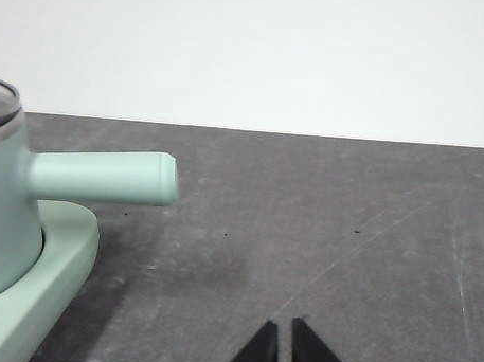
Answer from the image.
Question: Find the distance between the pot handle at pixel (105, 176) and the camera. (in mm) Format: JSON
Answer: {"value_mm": 265}

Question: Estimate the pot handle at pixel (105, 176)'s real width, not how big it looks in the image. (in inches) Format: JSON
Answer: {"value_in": 1.1}

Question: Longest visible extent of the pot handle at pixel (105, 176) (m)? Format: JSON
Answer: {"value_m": 0.078}

